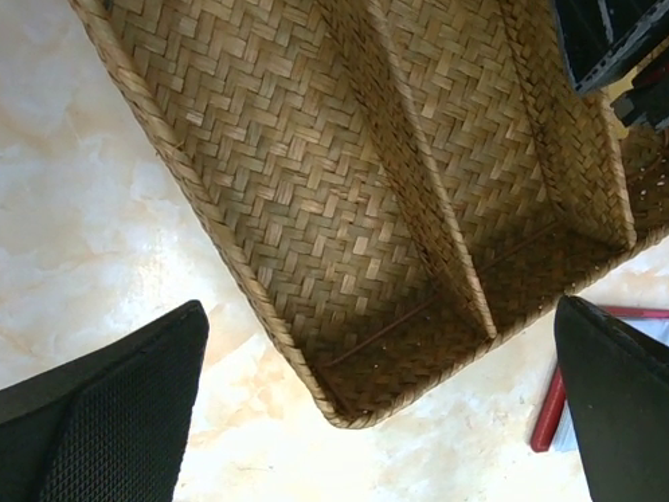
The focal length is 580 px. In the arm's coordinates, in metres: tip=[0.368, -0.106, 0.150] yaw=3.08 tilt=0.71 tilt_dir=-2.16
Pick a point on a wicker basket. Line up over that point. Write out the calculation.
Wicker basket: pixel (329, 51)
Spot straight below the gripper: (270, 207)
Offset right in the picture: about 0.029 m
Offset up in the picture: about 0.069 m
Picture right, in the arm's axes = (cos(yaw), sin(yaw)) = (cos(3.08), sin(3.08)) = (-0.998, 0.062)
Picture up, in the arm's axes = (-sin(yaw), cos(yaw)) = (-0.062, -0.998)
Move = offset right * picture right + offset up * picture up = 0.029 * (-0.998, 0.062) + 0.069 * (-0.062, -0.998) = (-0.033, -0.067) m
New position = tip + move = (0.368, -0.106) + (-0.033, -0.067) = (0.335, -0.173) m
Distance to move = sqrt((-0.033)^2 + (-0.067)^2) = 0.075 m
Lined up before the move (within 0.02 m)? 0.075 >= 0.02, so no
